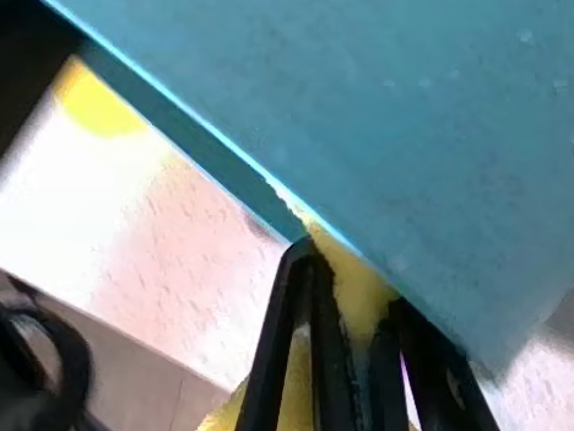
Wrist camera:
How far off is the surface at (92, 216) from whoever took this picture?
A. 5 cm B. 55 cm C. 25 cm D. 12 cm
B
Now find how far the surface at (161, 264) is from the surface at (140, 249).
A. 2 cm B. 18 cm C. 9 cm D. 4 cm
A
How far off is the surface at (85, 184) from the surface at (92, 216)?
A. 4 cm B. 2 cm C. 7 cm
B
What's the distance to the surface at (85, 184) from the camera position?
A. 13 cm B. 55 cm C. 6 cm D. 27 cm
B
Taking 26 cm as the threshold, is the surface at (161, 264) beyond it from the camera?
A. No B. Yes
B
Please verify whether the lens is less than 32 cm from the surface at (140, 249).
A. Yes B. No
B
